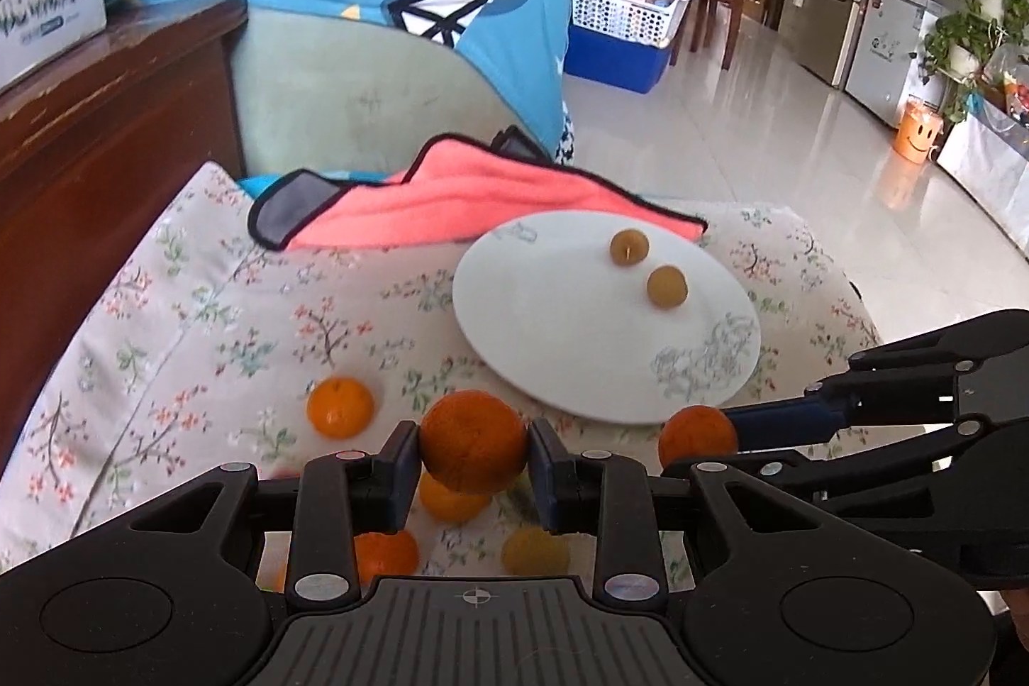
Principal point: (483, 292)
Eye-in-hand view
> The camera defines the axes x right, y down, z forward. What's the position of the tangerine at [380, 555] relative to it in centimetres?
(-4.0, 10.1, 19.5)
